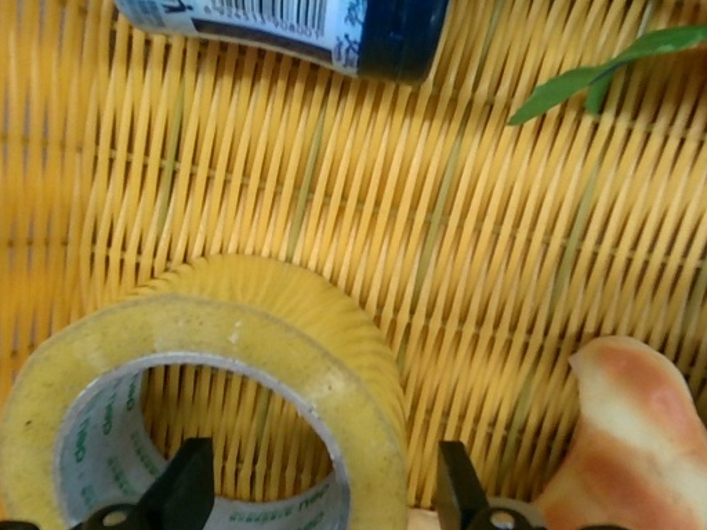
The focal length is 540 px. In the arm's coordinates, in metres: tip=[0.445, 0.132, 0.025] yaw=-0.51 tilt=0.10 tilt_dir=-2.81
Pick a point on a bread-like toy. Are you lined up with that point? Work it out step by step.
Bread-like toy: at (628, 449)
Going straight down, the gripper lands at: (337, 422)
Gap right in the picture ~ 0.090 m
Gap up in the picture ~ 0.007 m (measured parallel to the ground, though from here the point appears below the landing spot)
Picture right, in the arm's axes = (cos(yaw), sin(yaw)) = (cos(-0.51), sin(-0.51)) = (0.873, -0.488)
Picture up, in the arm's axes = (-sin(yaw), cos(yaw)) = (0.488, 0.873)
Move = gap right * picture right + gap up * picture up = 0.090 * (0.873, -0.488) + 0.007 * (0.488, 0.873) = (0.082, -0.038) m
Target = tip + move = (0.445, 0.132) + (0.082, -0.038) = (0.527, 0.094) m
Distance to move = sqrt(0.082**2 + (-0.038)**2) = 0.090 m
Lined up (within 0.02 m)? 0.090 >= 0.02, so no
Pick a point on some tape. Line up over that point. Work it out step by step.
Tape: at (367, 440)
Going straight down, the gripper lands at: (337, 422)
Gap right in the picture ~ 0.014 m
Gap up in the picture ~ 0.023 m (measured parallel to the ground, though from here the point appears below the landing spot)
Picture right, in the arm's axes = (cos(yaw), sin(yaw)) = (cos(-0.51), sin(-0.51)) = (0.873, -0.488)
Picture up, in the arm's axes = (-sin(yaw), cos(yaw)) = (0.488, 0.873)
Move = gap right * picture right + gap up * picture up = 0.014 * (0.873, -0.488) + 0.023 * (0.488, 0.873) = (0.023, 0.013) m
Target = tip + move = (0.445, 0.132) + (0.023, 0.013) = (0.468, 0.145) m
Distance to move = sqrt(0.023**2 + 0.013**2) = 0.026 m
Lined up before the move (within 0.02 m)? 0.026 >= 0.02, so no
